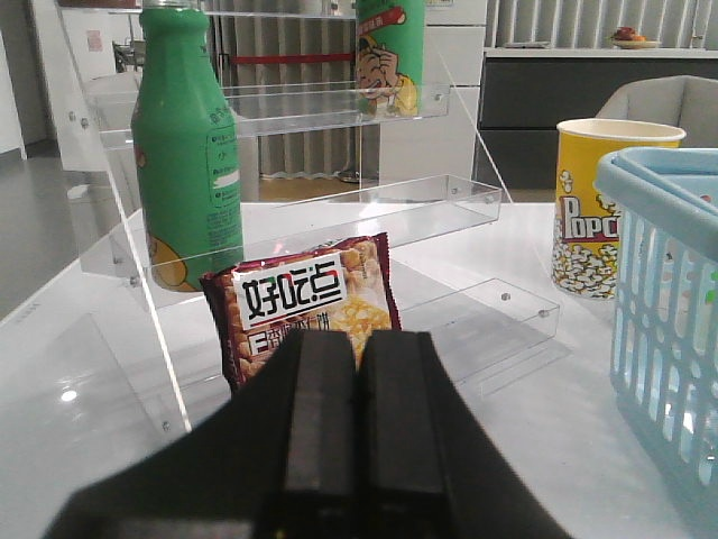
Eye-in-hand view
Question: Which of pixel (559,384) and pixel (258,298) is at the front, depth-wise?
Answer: pixel (258,298)

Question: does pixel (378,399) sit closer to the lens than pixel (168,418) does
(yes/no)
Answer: yes

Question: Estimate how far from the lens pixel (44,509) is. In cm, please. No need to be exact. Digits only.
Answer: 33

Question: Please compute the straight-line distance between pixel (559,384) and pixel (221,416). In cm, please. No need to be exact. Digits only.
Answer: 42

